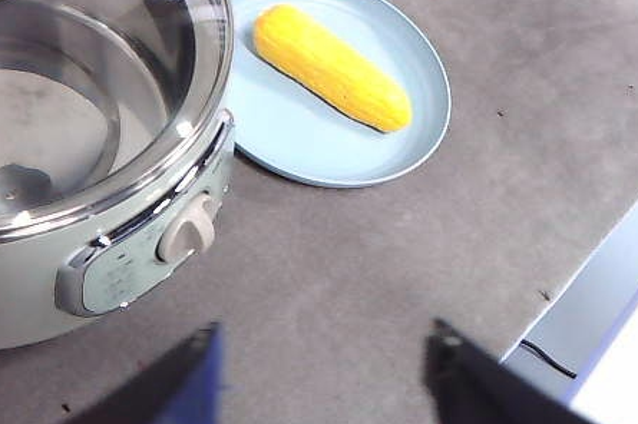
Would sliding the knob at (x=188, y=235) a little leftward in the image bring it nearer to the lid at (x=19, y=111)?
yes
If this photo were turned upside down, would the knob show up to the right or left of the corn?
right
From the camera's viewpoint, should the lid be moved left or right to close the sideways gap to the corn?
right
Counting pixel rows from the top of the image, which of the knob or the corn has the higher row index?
the knob
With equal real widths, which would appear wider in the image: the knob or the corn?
the knob
